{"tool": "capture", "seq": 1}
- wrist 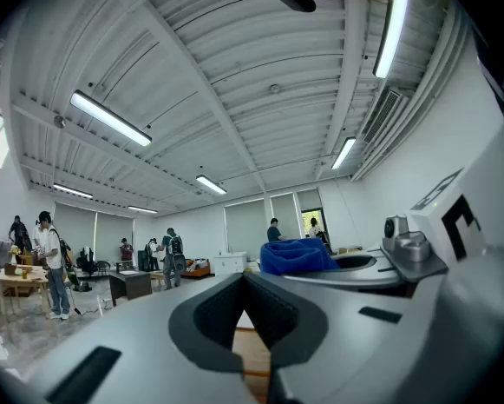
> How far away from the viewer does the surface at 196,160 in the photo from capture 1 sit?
8.4 feet, roughly.
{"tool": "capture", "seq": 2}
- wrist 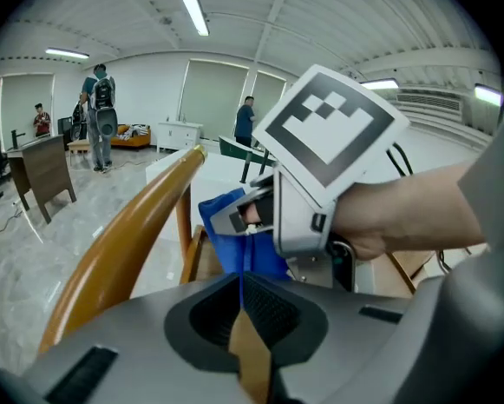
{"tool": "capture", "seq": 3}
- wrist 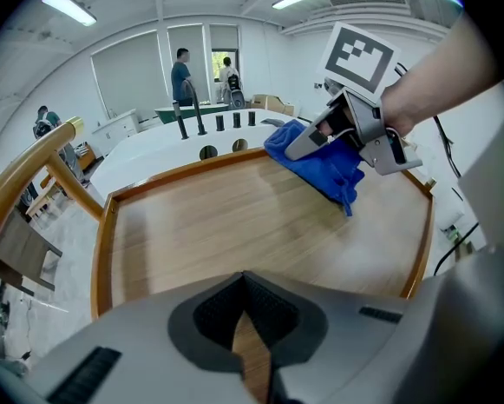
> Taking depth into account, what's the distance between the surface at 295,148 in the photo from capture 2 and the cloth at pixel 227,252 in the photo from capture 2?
Around 0.4 feet, point to point.
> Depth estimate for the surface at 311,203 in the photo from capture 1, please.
Close to 13.8 feet.
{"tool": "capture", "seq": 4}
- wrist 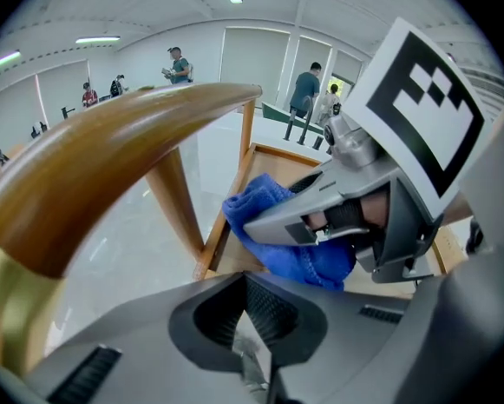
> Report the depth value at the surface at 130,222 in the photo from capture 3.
That's 0.4 feet.
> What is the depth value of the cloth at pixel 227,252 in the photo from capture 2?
It's roughly 0.5 feet from the lens.
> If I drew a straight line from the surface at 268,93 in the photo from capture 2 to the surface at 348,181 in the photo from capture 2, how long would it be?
I'd say 13.4 feet.
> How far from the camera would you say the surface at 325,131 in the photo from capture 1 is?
I'd estimate 7.5 feet.
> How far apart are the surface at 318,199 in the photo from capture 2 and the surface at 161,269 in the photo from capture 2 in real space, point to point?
Close to 3.3 feet.
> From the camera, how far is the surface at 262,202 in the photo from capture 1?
15.2 feet or so.
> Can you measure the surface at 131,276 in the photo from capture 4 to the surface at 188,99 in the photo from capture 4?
They're about 3.2 feet apart.
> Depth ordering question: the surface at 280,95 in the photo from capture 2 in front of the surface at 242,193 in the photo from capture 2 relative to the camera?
no
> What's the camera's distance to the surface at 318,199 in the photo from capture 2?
0.3 feet from the camera.
